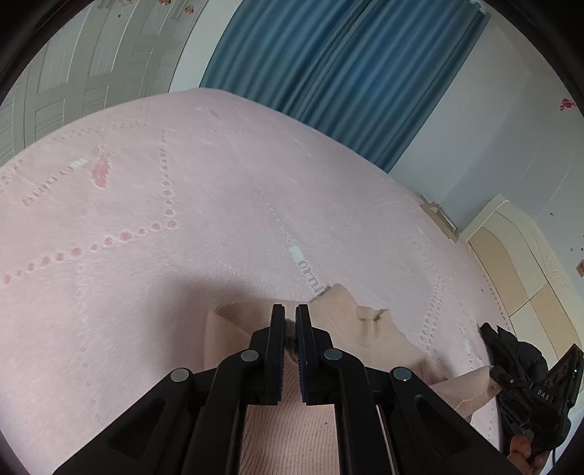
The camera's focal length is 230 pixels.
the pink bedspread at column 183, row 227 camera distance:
0.284 m
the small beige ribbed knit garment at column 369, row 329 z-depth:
0.301 m
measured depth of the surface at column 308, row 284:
0.323 m
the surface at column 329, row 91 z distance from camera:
1.419 m
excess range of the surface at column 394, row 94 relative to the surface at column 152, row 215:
1.099 m
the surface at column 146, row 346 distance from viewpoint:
0.168 m
